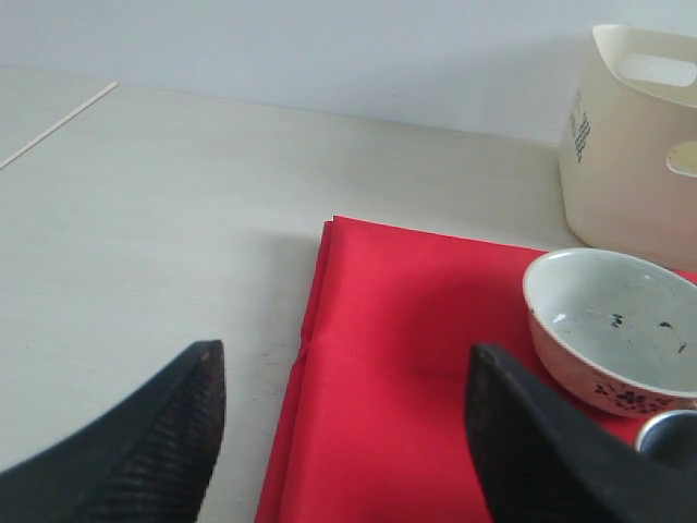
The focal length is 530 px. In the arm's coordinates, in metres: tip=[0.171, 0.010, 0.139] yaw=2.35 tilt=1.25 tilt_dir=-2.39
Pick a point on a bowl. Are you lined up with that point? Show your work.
Bowl: pixel (616, 326)
Spot straight below the gripper: below the image
Gap right in the image ≈ 0.201 m
Gap up in the image ≈ 0.181 m
Image right, in the arm's axes = (cos(yaw), sin(yaw)) = (cos(2.35), sin(2.35)) = (-0.703, 0.711)
Image up, in the arm's axes = (-sin(yaw), cos(yaw)) = (-0.711, -0.703)
Move = gap right × image right + gap up × image up = 0.201 × (-0.703, 0.711) + 0.181 × (-0.711, -0.703) = (-0.270, 0.016) m
Goal = tip + move = (0.171, 0.010) + (-0.270, 0.016) = (-0.099, 0.026) m
Distance to move = √((-0.270)² + 0.016²) = 0.270 m
Lined up (within 0.02 m)? 0.270 ≥ 0.02, so no
